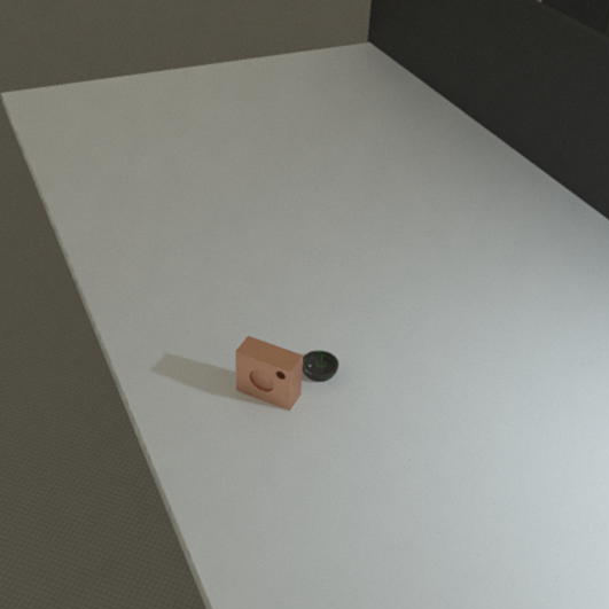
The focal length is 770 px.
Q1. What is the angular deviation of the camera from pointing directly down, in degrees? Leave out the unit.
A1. 51

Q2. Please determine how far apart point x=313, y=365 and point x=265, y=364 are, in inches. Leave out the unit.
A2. 4.7

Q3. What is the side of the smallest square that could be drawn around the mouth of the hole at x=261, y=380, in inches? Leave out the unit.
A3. 1.5

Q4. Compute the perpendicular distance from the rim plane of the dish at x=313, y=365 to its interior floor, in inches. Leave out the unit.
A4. 0.5

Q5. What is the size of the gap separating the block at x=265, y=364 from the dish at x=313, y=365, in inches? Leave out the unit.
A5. 1.0

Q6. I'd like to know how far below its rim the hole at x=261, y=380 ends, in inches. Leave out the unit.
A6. 0.2

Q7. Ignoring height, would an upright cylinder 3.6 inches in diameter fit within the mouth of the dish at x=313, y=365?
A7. No.

